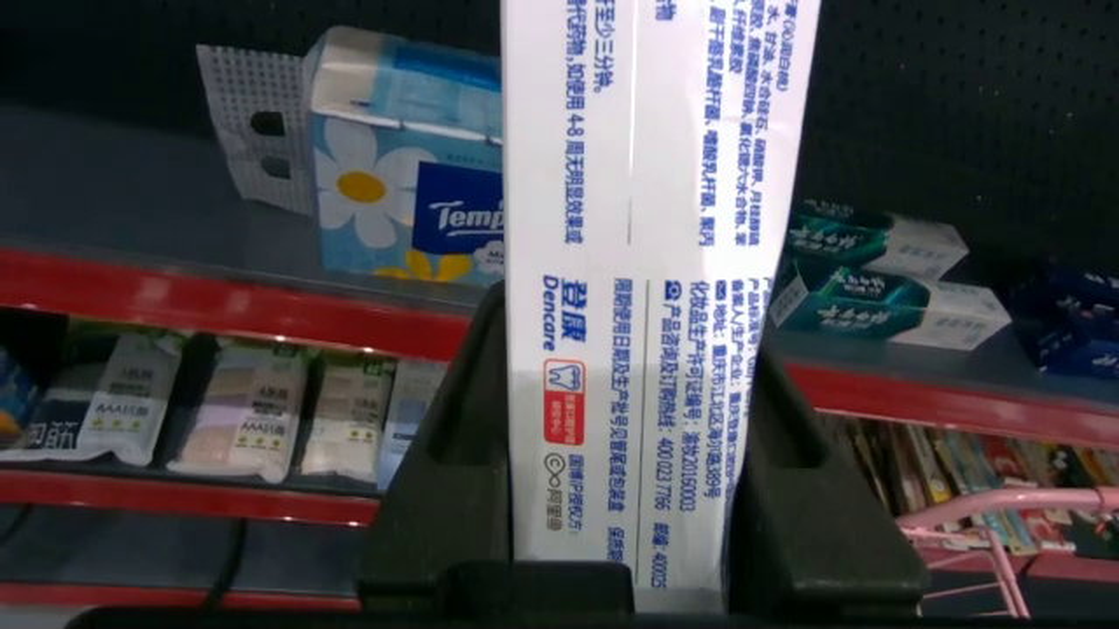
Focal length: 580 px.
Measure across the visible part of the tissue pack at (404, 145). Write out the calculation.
True span ≈ 16.0 cm
Endpoints: (401, 39), (408, 276)
Apparent span = √((408 - 401)² + (276 - 39)²) = 237 px
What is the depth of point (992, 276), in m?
0.659
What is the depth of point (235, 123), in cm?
36.9
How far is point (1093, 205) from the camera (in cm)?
75.7
